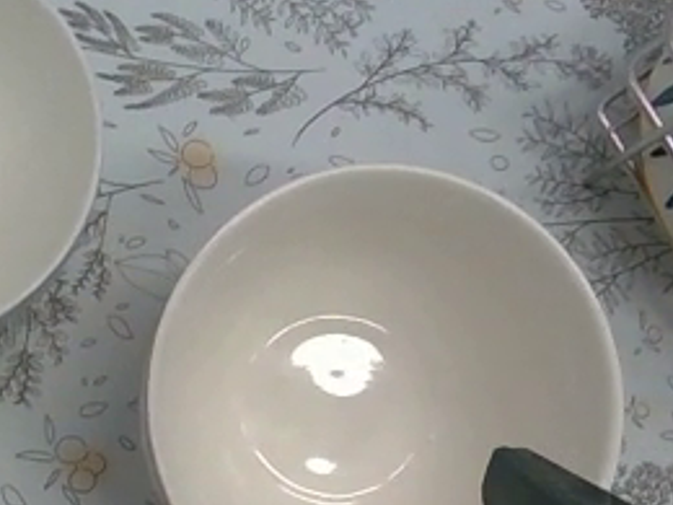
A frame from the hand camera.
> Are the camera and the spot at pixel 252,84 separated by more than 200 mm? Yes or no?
Yes.
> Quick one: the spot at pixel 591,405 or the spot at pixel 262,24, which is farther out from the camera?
The spot at pixel 262,24.
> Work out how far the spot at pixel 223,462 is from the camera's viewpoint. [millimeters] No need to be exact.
286 mm.
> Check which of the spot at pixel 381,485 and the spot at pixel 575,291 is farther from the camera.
The spot at pixel 381,485.
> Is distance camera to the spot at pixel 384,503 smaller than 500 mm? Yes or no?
Yes.
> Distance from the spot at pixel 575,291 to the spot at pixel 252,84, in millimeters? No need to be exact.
146 mm.
